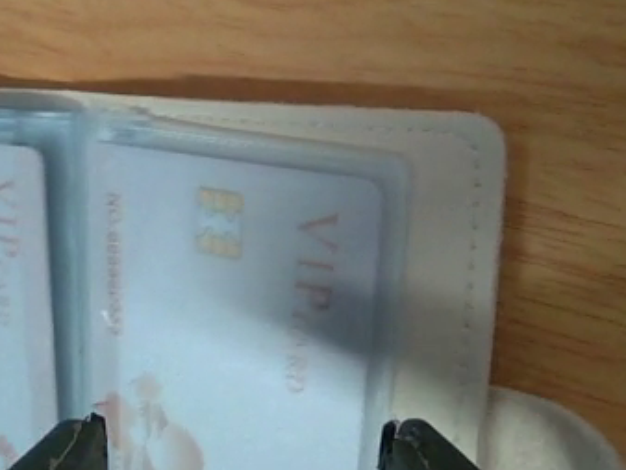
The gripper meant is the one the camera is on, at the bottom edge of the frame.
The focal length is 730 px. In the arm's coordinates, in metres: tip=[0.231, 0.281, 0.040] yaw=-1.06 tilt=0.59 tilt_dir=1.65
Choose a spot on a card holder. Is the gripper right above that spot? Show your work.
Card holder: pixel (275, 271)
Spot straight below the gripper: (324, 384)
Error right in the picture ≈ -0.009 m
Error up in the picture ≈ 0.017 m
Picture right, in the arm's axes = (cos(yaw), sin(yaw)) = (cos(-1.06), sin(-1.06)) = (0.489, -0.872)
Picture up, in the arm's axes = (-sin(yaw), cos(yaw)) = (0.872, 0.489)
Move = error right × picture right + error up × picture up = -0.009 × (0.489, -0.872) + 0.017 × (0.872, 0.489) = (0.010, 0.016) m
Goal = tip + move = (0.231, 0.281) + (0.010, 0.016) = (0.241, 0.297) m
Distance to move = √(0.010² + 0.016²) = 0.019 m
Lined up (within 0.02 m)? 0.019 < 0.02, so yes
